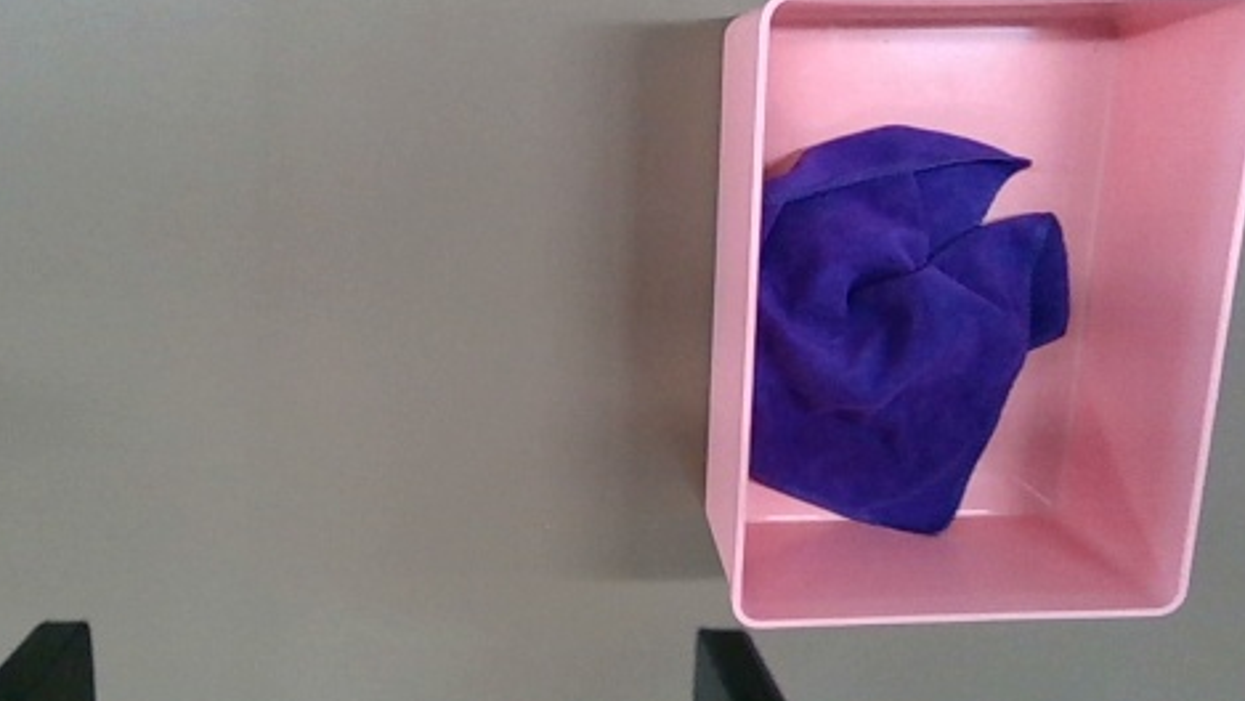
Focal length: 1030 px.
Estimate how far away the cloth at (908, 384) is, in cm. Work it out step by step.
True span ≈ 23.9 cm
Edges: (901, 528), (922, 131)
Span in the image = sqrt((922 - 901)^2 + (528 - 131)^2) = 398 px
Distance = focal length * true span / span in the image = 1030 * 23.9 / 398 = 61.9 cm
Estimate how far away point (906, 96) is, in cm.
57.5
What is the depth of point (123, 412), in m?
0.61
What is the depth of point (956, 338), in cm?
57.0
